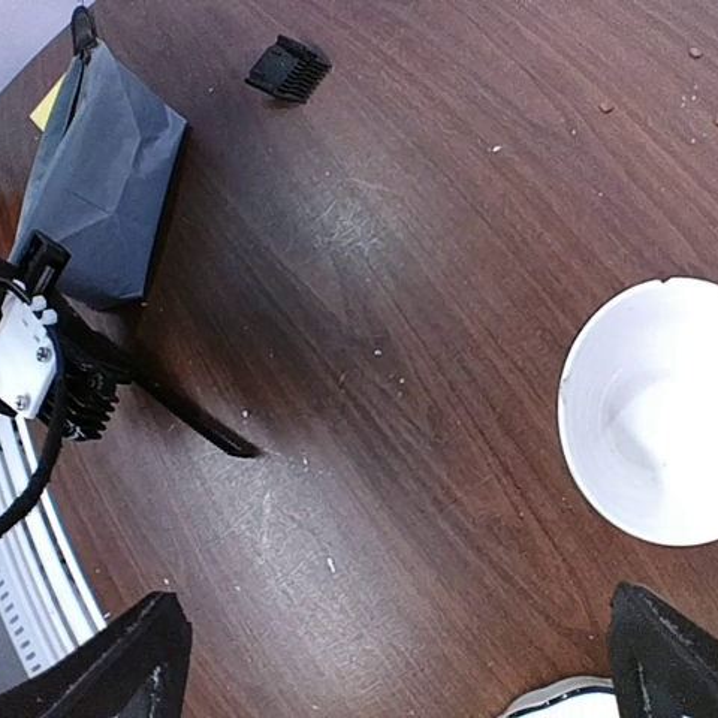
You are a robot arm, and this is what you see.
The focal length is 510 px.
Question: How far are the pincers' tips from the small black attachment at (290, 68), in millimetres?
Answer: 387

